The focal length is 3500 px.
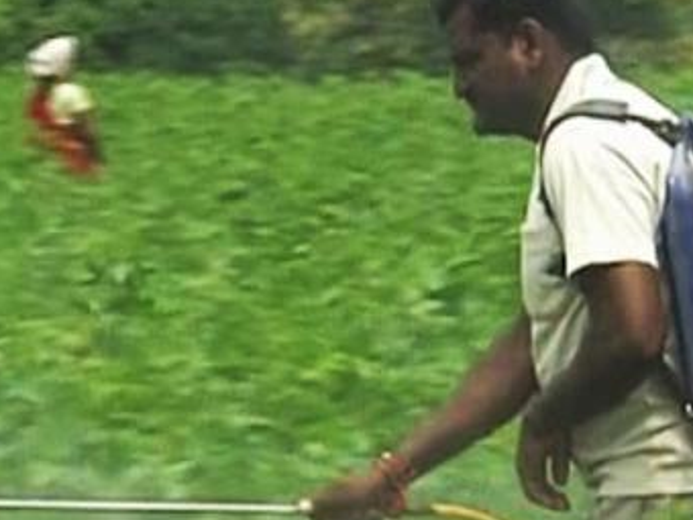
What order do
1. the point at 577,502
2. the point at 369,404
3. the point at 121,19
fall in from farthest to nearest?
the point at 121,19
the point at 369,404
the point at 577,502

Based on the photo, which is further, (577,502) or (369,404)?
(369,404)

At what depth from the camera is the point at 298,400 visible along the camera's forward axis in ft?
25.3

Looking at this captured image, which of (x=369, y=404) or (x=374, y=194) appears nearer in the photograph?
(x=369, y=404)

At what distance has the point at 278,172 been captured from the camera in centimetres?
1252

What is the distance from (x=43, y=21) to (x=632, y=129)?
1606 cm

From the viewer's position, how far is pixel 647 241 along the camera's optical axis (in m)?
5.24

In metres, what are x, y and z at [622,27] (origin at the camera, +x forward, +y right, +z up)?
(20.04, 1.58, 1.33)

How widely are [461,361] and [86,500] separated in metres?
1.72

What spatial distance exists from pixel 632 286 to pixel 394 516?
688mm

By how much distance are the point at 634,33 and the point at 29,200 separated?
919 cm

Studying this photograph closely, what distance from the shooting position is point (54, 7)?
2147 centimetres

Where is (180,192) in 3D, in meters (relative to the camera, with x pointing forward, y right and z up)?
(11.97, -0.57, 0.23)

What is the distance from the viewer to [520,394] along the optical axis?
573 cm

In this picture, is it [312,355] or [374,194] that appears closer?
[312,355]

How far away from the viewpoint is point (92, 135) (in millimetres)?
13258

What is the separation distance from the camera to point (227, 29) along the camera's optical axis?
2142 centimetres

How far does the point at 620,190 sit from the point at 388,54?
51.4ft

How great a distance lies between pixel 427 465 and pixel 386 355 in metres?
2.85

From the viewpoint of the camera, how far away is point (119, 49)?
69.8 ft

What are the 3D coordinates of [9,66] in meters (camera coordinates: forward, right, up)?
(20.37, -1.95, 1.12)

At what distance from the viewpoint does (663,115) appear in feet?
17.8

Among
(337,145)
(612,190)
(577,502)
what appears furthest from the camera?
(337,145)
